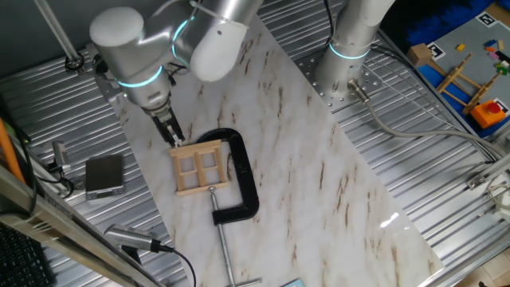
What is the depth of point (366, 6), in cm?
89.3
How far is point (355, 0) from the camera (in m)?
0.910
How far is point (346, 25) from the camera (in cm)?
98.8
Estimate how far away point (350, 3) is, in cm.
93.8
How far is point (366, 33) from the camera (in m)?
0.991
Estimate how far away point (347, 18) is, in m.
0.975
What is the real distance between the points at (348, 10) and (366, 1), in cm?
8.3
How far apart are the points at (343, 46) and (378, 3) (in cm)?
17.4
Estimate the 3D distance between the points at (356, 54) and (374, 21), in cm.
12.5
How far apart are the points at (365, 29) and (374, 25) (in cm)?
2.5
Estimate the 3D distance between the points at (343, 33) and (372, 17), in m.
0.095
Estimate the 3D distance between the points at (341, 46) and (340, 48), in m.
0.007
